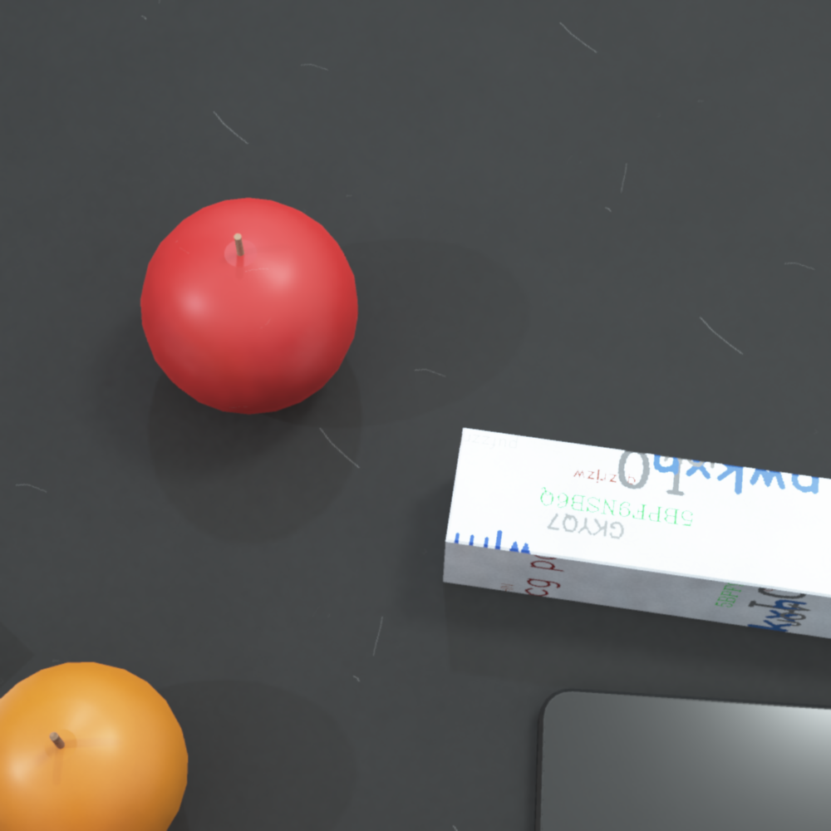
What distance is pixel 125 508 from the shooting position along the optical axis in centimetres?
55.1

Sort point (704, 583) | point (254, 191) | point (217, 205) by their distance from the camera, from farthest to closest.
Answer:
point (254, 191)
point (217, 205)
point (704, 583)

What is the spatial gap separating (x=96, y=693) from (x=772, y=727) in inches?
8.73

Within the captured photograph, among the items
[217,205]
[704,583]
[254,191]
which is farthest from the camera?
[254,191]

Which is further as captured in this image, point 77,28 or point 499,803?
point 77,28

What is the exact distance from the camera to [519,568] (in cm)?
51.6

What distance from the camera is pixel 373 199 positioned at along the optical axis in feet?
2.006

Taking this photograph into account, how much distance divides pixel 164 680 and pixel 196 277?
0.453 ft

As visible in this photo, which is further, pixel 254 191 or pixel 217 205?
pixel 254 191

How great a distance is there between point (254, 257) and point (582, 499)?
137mm

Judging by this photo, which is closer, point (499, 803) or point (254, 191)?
point (499, 803)

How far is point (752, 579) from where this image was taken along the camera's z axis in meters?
0.498

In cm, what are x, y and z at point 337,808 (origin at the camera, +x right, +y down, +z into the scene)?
(-2.6, 13.0, 50.4)

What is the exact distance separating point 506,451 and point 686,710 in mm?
106

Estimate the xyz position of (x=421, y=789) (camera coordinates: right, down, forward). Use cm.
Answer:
(0.2, 12.4, 50.7)

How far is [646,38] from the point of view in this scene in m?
0.649

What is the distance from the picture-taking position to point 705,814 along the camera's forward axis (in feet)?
1.626

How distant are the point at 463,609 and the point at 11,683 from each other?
0.517 feet

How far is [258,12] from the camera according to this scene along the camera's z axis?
2.146 feet

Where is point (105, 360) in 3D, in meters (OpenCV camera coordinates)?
(-0.118, -0.021, 0.578)

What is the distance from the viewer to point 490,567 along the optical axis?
520mm

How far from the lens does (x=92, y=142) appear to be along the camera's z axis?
623 mm

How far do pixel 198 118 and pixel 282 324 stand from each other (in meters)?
0.154
